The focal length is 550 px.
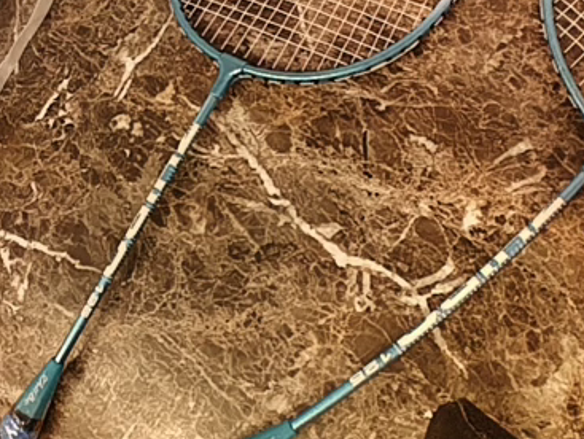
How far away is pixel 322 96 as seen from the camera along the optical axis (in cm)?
30.4

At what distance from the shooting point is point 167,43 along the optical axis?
34.2cm

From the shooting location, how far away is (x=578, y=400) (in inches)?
9.34

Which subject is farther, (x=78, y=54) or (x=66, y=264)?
(x=78, y=54)

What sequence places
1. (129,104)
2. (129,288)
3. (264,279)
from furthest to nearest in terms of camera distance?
(129,104) → (129,288) → (264,279)

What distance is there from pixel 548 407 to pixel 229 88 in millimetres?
252

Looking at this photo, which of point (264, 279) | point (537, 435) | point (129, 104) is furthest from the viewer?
point (129, 104)

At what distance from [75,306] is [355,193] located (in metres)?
0.188

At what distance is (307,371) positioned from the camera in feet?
0.914

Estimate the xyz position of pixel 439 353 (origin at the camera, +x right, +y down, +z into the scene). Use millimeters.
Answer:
(75, 67, 262)

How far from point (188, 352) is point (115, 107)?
16.8cm

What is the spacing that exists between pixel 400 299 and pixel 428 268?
0.070 feet

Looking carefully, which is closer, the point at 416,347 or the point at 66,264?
the point at 416,347

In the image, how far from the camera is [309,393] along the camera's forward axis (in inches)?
10.88

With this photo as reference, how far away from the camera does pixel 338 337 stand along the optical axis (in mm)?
278

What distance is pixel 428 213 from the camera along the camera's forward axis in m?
0.275

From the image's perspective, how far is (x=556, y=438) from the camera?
0.777 feet

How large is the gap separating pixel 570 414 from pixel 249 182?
0.214 metres

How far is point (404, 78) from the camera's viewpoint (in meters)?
0.291

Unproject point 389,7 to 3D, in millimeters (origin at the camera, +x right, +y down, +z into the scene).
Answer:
(59, -120, 295)

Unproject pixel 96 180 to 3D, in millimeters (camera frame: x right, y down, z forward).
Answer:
(-127, -24, 338)

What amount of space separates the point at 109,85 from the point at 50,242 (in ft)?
0.378

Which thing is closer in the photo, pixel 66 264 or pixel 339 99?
pixel 339 99
